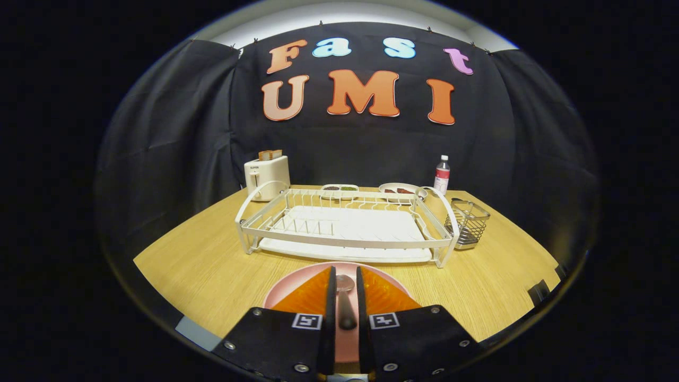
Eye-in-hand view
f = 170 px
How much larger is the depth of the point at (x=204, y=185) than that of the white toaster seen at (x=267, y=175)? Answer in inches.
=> 6.5
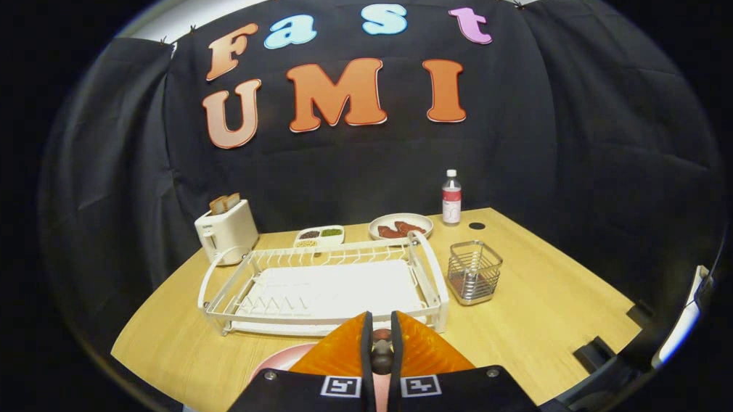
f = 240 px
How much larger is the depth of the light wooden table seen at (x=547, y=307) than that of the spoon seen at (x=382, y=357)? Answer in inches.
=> 7.8
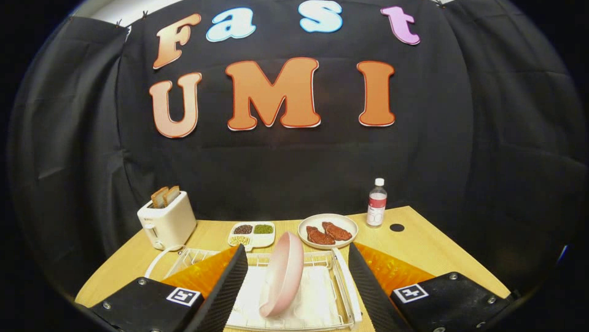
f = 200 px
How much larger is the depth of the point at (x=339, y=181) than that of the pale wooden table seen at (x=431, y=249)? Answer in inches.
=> 12.7
